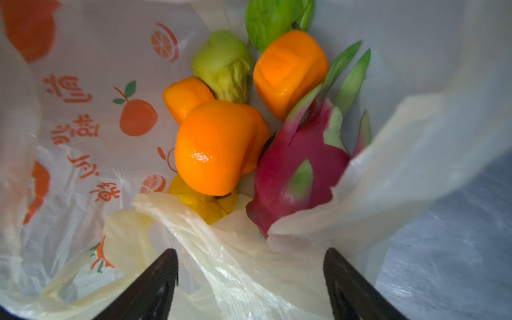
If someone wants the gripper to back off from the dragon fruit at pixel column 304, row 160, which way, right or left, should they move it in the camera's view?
Left
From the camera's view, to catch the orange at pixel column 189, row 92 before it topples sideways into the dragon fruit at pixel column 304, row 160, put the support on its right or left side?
Right
